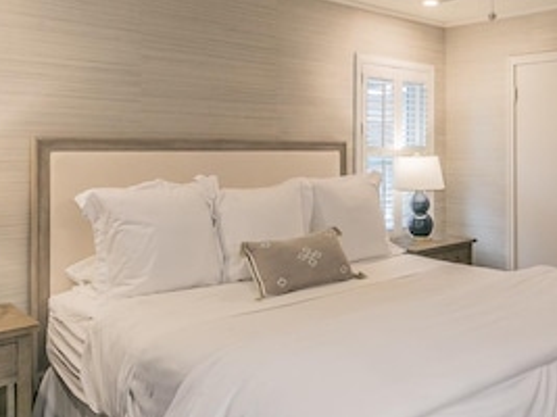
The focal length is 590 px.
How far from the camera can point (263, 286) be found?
2735mm

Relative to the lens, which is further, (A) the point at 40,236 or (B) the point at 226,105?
(B) the point at 226,105

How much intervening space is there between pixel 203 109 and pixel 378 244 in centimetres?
133

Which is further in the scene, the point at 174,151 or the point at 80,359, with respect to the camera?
the point at 174,151

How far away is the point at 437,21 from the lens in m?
4.82

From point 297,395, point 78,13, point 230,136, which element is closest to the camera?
point 297,395

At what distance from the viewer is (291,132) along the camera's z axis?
13.3ft

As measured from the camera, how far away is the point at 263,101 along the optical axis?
3914mm

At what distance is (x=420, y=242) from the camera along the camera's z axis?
4.36 meters

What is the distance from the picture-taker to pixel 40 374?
10.5 ft

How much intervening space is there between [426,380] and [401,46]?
3.53 metres

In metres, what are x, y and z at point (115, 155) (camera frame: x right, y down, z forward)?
(-0.82, -0.30, 3.28)

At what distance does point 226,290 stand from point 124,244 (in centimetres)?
50

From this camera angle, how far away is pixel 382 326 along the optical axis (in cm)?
211

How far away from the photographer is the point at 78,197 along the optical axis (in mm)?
3072

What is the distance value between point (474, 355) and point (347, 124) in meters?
2.74

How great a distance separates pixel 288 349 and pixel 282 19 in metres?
2.67

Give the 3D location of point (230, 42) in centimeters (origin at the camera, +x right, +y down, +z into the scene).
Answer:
(-28, -105, 374)

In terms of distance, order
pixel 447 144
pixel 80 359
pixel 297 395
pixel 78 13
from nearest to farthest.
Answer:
pixel 297 395 < pixel 80 359 < pixel 78 13 < pixel 447 144

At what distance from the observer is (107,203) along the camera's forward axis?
290cm

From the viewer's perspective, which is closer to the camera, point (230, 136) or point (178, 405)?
point (178, 405)

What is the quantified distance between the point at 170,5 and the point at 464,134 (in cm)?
271

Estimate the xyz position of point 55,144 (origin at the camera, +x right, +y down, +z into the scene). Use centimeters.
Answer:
(-106, -33, 310)
